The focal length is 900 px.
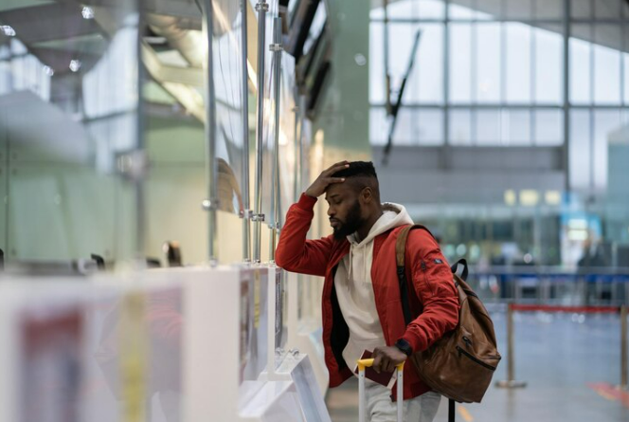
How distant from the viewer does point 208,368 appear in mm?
2758

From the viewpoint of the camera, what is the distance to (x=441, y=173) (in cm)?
3080

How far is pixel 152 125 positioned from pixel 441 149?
98.2 feet

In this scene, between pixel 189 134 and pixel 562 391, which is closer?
pixel 189 134

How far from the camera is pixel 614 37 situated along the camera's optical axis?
1264 inches

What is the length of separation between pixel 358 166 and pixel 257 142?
0.54m

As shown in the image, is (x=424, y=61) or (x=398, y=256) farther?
(x=424, y=61)

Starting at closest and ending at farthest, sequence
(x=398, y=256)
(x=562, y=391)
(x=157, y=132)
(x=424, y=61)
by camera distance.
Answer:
(x=157, y=132)
(x=398, y=256)
(x=562, y=391)
(x=424, y=61)

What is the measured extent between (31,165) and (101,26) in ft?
1.62

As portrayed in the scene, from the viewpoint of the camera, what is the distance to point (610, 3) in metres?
32.2

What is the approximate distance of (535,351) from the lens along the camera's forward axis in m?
15.1

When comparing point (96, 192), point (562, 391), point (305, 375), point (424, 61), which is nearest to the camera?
point (96, 192)

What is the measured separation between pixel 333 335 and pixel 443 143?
93.4 feet

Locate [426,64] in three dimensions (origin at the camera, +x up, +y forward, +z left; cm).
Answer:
(518, 3173, -396)

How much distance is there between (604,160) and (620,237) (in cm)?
295

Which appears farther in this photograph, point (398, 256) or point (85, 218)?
point (398, 256)

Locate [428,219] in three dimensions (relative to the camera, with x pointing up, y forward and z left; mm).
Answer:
(-288, 30406, -3857)

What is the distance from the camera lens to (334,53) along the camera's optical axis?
11.4 meters

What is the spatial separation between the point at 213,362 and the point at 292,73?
489 cm

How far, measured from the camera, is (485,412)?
8.71 metres

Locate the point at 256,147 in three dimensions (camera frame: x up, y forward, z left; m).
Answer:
(0.30, 4.22, 0.27)

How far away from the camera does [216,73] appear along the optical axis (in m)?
3.17

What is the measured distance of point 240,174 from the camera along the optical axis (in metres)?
3.67
